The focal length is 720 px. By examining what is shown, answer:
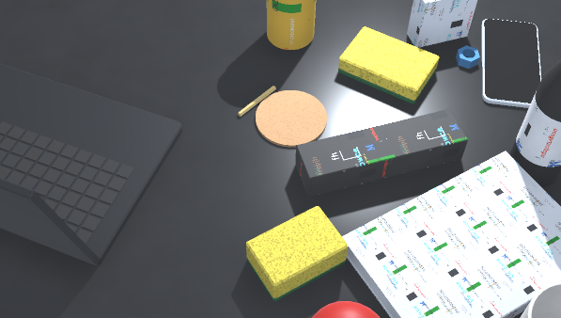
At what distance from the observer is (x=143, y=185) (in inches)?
32.48

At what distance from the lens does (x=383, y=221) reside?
78.5cm

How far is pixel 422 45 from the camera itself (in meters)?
0.973

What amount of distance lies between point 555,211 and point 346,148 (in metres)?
0.234

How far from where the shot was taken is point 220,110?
0.908m

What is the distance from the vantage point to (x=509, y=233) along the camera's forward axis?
778 mm

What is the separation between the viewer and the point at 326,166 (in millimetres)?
810

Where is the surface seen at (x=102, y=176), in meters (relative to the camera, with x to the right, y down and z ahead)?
(-0.206, 0.020, 0.831)

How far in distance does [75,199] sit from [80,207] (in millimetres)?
12

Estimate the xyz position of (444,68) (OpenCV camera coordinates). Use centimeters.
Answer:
(21.3, -11.9, 95.3)

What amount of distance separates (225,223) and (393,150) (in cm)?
20.7

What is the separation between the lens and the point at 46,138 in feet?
2.831

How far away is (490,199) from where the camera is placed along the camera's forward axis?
31.62 inches

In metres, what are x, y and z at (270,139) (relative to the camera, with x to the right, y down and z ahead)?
(-0.013, -0.023, 0.876)

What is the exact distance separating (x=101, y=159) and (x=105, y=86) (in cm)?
13.0

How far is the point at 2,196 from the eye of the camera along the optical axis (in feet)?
2.071
